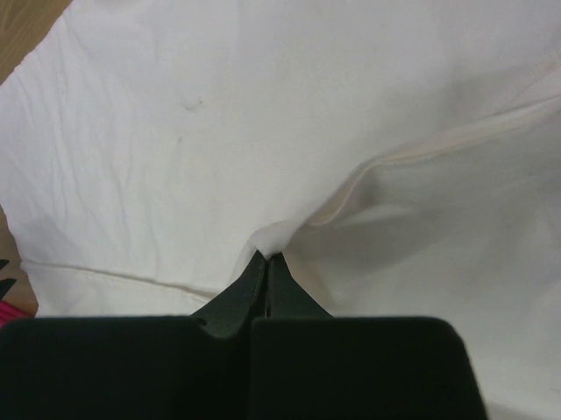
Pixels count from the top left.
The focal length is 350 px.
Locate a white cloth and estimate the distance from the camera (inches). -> (289, 229), 8in
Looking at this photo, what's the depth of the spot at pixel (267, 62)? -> About 7in.
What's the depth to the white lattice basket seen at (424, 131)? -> I don't see any white lattice basket in this image.
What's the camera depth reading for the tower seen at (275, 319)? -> The camera can't see the tower from here.
